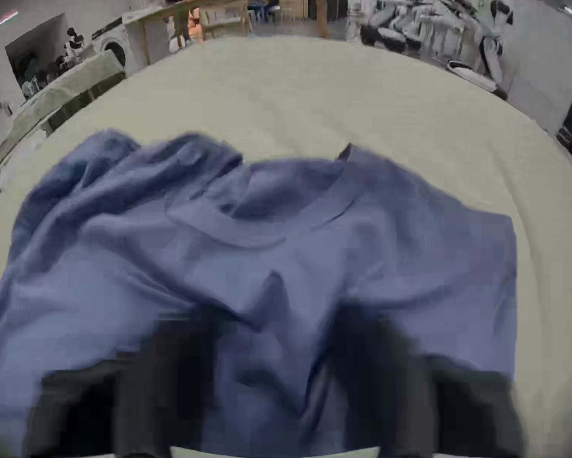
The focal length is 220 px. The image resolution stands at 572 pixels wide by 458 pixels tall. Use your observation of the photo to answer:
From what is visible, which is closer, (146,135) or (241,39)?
(146,135)

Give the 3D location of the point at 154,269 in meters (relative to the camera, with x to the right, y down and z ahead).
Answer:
(-0.095, 0.031, 0.138)

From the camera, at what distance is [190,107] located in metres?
0.249

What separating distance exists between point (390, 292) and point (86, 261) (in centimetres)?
25.0

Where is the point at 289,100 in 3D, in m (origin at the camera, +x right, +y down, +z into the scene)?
(0.006, -0.165, 0.245)

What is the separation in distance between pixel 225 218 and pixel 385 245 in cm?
12.5

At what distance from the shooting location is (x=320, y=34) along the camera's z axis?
105.6 cm

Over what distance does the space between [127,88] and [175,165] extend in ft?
1.516

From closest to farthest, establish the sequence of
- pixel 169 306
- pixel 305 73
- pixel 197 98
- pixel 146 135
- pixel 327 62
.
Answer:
pixel 169 306 < pixel 146 135 < pixel 197 98 < pixel 305 73 < pixel 327 62

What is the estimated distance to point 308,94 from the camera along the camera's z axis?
25.6cm

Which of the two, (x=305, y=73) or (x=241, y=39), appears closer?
(x=305, y=73)

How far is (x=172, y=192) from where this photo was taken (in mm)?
177

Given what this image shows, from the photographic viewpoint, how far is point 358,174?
0.612ft

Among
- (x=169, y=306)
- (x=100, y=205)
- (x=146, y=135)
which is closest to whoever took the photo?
(x=169, y=306)

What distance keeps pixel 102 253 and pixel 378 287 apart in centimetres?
22.4

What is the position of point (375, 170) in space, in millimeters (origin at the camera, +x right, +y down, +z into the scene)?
(85, -53, 187)

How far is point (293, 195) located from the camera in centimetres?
17.3

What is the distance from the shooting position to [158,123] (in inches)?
9.09

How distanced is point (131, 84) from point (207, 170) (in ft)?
1.679

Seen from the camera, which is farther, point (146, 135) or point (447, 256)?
point (146, 135)

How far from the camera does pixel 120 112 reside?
278mm

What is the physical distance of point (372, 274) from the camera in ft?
0.474

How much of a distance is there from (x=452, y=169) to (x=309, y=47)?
0.545m
